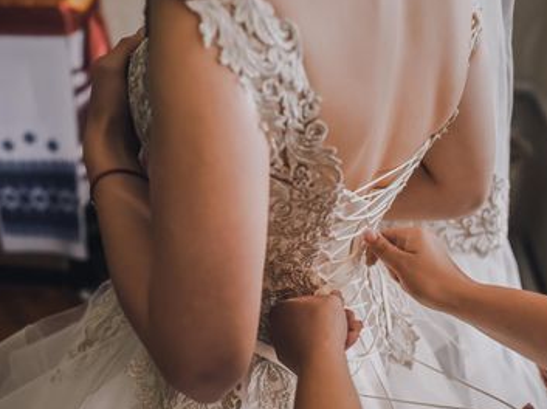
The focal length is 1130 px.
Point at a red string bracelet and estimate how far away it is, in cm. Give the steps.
Pixel: (113, 172)
Opposite edges: (89, 188), (144, 174)
Size in the image = sqrt((144 - 89)^2 + (188 - 174)^2) = 57 px
Real size: about 5.5 cm
Depth = focal length * real size / size in the image = 1130 * 5.5 / 57 = 109.0 cm
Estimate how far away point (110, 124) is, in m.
1.109
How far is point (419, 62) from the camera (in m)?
1.033
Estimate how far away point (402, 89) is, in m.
1.037
